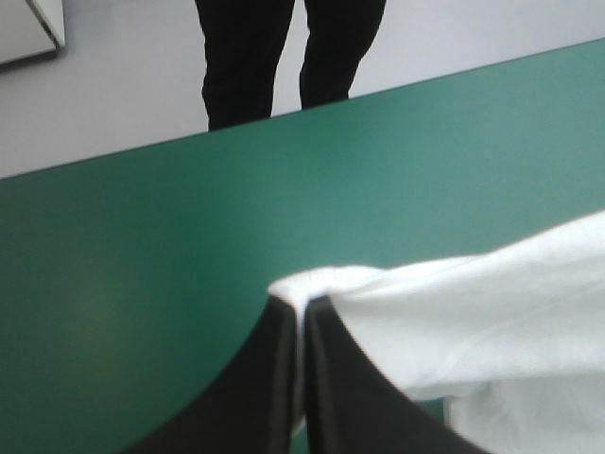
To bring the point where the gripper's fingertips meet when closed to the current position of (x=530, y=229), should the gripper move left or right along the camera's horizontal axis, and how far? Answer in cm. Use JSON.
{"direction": "right", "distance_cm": 17.5}

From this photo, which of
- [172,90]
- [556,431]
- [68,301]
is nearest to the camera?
[556,431]

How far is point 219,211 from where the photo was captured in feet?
1.294

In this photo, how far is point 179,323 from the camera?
1.126 ft

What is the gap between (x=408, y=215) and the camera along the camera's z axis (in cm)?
37.6

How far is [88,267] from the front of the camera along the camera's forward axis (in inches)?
14.81

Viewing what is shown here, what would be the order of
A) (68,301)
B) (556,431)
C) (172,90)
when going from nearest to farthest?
(556,431)
(68,301)
(172,90)

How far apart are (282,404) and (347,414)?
1.0 centimetres

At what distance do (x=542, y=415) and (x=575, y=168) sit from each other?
20.3cm

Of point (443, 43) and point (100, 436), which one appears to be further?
point (443, 43)

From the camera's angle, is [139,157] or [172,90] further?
[172,90]

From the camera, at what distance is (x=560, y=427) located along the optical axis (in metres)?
0.281

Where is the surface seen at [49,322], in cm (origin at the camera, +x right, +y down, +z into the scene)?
(-18.6, 8.9, 35.3)

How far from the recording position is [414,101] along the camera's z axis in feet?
1.455

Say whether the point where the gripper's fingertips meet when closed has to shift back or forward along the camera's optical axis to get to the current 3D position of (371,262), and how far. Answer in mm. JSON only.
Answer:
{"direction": "forward", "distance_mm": 237}

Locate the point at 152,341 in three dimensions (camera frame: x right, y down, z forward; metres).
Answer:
(-0.104, 0.099, 0.336)

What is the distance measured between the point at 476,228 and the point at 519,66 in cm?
19.0

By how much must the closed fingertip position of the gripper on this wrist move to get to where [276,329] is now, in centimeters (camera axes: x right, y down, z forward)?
(-0.6, -0.6, -2.5)

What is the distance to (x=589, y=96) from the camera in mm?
423

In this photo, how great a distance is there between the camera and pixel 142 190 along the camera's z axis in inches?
16.32

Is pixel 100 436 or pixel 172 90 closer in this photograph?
pixel 100 436

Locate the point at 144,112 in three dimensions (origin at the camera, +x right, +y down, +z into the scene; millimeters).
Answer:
(-449, -267, 1367)

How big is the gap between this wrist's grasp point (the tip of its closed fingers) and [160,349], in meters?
0.246

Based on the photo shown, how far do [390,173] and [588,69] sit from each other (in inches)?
8.65

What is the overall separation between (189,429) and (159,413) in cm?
27.9

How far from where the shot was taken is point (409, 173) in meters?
0.399

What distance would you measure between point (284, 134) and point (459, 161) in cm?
15.8
